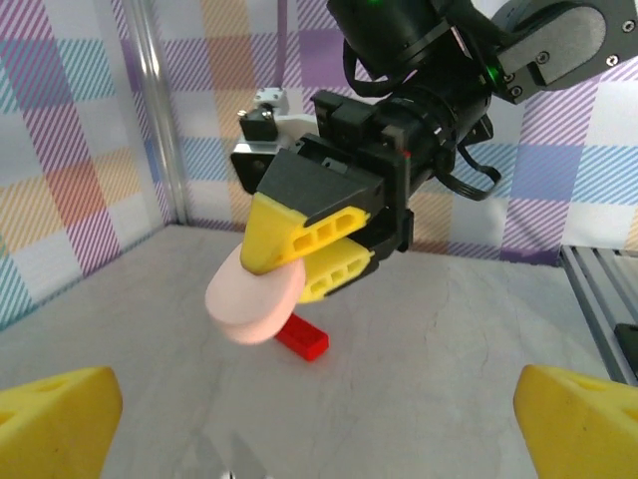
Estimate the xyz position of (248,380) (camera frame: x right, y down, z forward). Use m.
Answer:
(-0.068, 0.147, 0.410)

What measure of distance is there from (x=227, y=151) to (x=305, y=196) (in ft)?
2.044

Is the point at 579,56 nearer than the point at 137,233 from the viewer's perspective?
Yes

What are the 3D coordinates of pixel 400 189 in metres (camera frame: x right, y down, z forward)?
(0.045, -0.027, 0.203)

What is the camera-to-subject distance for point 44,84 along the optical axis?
56.0 centimetres

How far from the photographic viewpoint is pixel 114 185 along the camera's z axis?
695 mm

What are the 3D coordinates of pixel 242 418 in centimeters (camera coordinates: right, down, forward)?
(-6.6, 16.7, 36.7)

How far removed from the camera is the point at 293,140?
0.861 feet

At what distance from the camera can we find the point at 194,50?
0.704 meters

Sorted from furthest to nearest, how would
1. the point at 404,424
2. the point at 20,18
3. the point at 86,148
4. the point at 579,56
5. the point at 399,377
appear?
the point at 86,148 > the point at 20,18 > the point at 399,377 > the point at 404,424 > the point at 579,56

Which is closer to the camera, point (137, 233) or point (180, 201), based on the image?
point (137, 233)

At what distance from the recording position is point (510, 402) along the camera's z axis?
0.367 meters

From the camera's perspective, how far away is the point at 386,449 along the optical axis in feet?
1.085

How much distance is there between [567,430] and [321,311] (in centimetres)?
44.1

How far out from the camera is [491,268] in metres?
0.583

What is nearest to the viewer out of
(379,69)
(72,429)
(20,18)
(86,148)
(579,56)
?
(72,429)

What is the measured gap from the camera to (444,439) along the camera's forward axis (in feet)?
1.105

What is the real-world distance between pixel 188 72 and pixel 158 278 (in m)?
0.391

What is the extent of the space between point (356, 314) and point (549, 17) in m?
0.370

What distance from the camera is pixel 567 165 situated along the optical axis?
1.930ft

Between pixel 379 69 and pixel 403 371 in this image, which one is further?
pixel 403 371

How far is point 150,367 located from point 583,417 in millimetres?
445

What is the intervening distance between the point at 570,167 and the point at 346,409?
1.642 ft
